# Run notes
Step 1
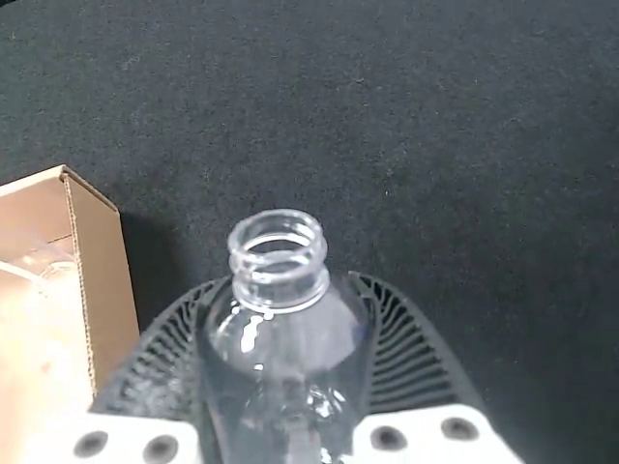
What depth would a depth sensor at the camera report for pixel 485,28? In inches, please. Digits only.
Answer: 10.3
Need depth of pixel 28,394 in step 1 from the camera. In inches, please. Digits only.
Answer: 8.8
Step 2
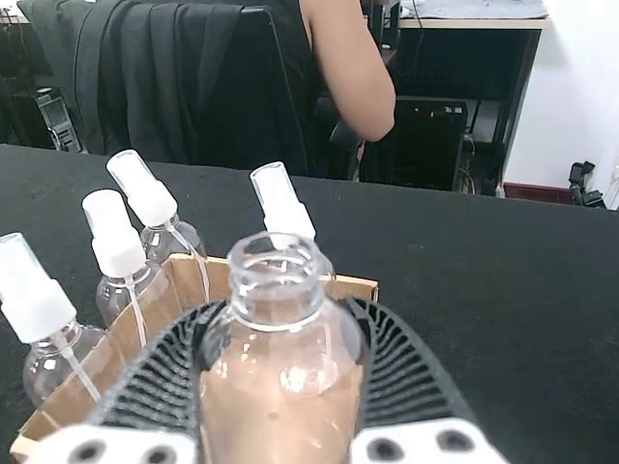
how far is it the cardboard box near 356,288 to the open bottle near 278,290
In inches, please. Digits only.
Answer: 6.8
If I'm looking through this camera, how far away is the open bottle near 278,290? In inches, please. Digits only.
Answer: 4.0
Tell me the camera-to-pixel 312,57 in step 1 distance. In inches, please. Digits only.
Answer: 10.5
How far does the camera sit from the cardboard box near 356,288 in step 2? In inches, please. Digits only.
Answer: 10.5
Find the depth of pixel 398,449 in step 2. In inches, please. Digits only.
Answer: 2.9
